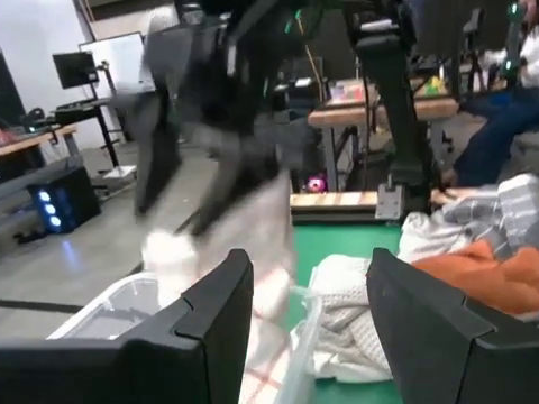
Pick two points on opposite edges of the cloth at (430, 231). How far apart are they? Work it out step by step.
Real size ≈ 10.4 cm
Edge pixels: (400, 240), (458, 225)
Size in pixels = sqrt((458 - 400)^2 + (240 - 225)^2) = 60 px
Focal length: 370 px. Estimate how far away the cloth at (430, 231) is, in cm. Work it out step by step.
Distance = focal length * real size / size in pixels = 370 * 10.4 / 60 = 64.1 cm
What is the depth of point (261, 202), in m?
0.269
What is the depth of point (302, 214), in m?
0.865
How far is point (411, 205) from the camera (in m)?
0.762
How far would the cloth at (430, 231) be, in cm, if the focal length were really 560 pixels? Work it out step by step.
Distance = focal length * real size / size in pixels = 560 * 10.4 / 60 = 97.1 cm
